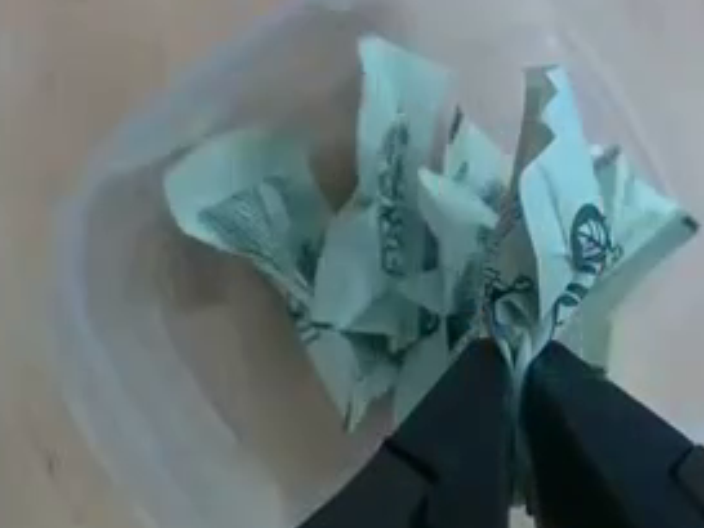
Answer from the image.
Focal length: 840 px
[request] Judge whether the spot at (91, 292) lies more than 0.08 m away from the camera.
[reply] Yes.
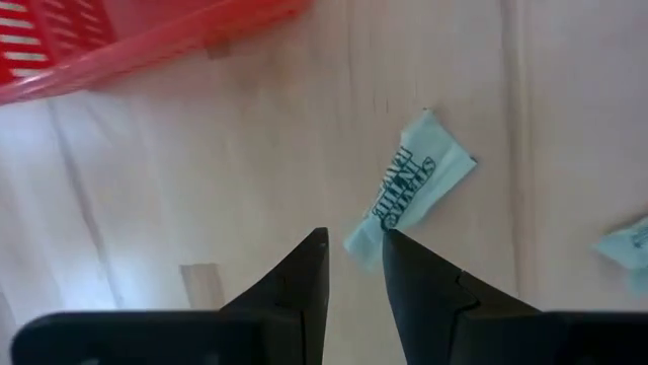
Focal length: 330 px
[request] Judge whether the spot at (384, 219) lies more than 0.3 m away from the camera.
[reply] No.
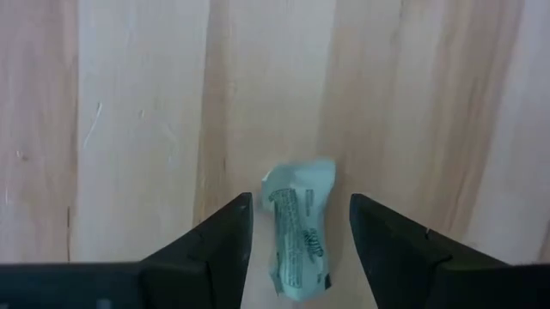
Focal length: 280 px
[request] Judge whether the spot at (245, 199) lies more than 0.2 m away from the camera.
[reply] No.
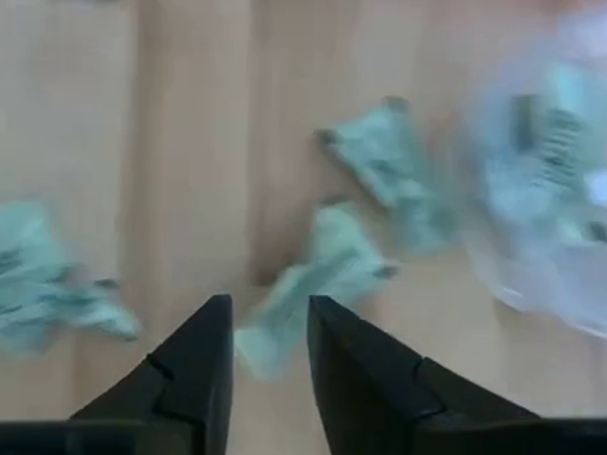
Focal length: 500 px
[request] Judge whether the spot at (437, 315) lies more than 0.3 m away from the camera.
[reply] No.
